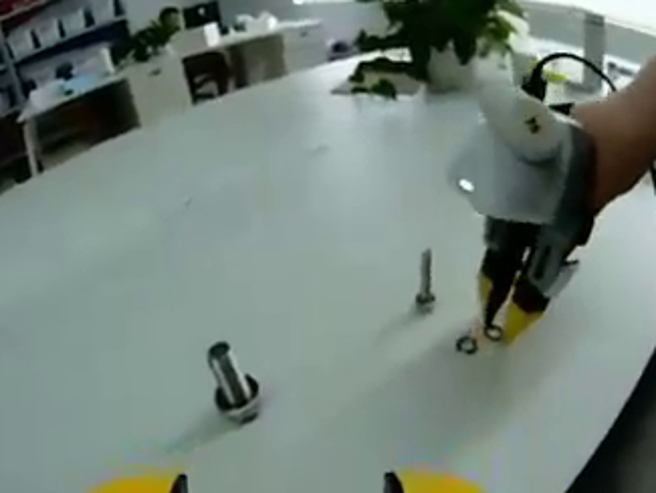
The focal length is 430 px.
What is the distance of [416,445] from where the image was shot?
0.262 m

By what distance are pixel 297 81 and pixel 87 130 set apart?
12.028ft

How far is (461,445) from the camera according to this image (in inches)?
10.13

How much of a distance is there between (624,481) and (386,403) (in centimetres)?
20.0

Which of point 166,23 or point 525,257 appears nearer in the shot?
point 525,257

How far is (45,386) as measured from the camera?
333 mm

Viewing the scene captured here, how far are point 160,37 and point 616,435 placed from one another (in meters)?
3.417

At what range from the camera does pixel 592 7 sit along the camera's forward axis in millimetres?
1864

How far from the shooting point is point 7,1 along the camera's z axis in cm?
328.3

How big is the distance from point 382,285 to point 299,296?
0.079 m

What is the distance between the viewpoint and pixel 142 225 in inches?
22.58

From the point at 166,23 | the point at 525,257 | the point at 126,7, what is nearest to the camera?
the point at 525,257

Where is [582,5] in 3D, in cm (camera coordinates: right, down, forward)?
(153.8, -145.2, 190.7)

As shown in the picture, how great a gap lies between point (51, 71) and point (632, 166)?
17.433ft

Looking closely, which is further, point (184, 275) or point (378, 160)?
point (378, 160)

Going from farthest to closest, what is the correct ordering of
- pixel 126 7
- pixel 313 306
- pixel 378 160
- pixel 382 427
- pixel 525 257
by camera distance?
pixel 126 7, pixel 378 160, pixel 313 306, pixel 525 257, pixel 382 427

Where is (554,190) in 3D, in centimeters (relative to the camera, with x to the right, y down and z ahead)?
(12.9, -3.4, 21.8)

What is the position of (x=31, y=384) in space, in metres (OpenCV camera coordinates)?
(-0.294, 0.133, 0.335)

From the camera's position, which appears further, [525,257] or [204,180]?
[204,180]

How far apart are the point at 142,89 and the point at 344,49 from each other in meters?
1.881

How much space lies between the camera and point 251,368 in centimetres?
33.6

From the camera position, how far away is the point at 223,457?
0.268m

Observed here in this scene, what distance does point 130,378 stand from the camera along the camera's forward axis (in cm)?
33.6
